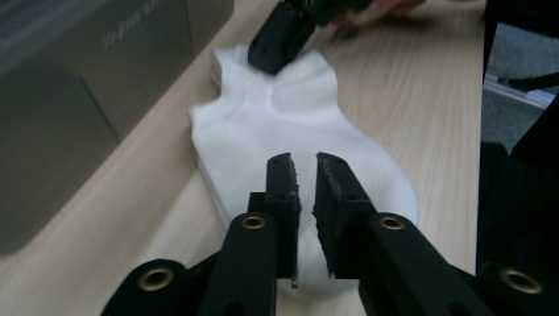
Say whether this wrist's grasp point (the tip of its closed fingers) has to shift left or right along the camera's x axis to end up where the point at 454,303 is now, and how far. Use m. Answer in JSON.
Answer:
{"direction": "right", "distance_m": 0.019}

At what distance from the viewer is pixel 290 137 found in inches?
5.82

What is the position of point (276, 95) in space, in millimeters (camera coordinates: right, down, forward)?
(-1, -35, 163)

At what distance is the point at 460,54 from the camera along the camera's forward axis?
225mm

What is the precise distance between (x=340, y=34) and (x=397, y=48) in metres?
0.045

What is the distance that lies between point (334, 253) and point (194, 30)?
0.160 metres

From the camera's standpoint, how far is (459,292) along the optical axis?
0.049m

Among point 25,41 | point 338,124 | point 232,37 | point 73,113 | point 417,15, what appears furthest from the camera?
point 417,15

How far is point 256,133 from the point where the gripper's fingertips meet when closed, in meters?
0.045

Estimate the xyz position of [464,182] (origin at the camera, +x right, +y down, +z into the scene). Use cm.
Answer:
(10.7, 1.4, 16.3)

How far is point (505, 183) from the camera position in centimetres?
27.0

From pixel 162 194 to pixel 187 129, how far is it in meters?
0.041

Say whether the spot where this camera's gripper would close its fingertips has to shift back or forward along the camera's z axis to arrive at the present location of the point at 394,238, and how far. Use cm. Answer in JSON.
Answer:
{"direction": "back", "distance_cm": 4.9}

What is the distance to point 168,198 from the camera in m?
0.142

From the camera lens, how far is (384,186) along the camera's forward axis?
12.0 cm

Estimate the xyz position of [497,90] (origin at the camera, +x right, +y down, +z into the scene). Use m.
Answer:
(0.926, -0.284, 1.194)

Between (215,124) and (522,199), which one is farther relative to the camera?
(522,199)

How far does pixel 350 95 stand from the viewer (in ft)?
0.624

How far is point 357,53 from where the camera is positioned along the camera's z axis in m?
0.214

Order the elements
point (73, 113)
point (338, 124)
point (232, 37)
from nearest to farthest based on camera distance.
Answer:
1. point (73, 113)
2. point (338, 124)
3. point (232, 37)

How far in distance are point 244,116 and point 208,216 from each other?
0.055m

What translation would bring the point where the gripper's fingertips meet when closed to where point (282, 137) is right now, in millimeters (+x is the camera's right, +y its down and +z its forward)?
(-8, -17, 35)

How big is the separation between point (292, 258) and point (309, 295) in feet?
0.120

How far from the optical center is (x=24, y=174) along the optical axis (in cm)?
10.8

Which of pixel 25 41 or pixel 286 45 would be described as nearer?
pixel 25 41

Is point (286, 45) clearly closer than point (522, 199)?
Yes

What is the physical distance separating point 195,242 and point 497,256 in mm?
232
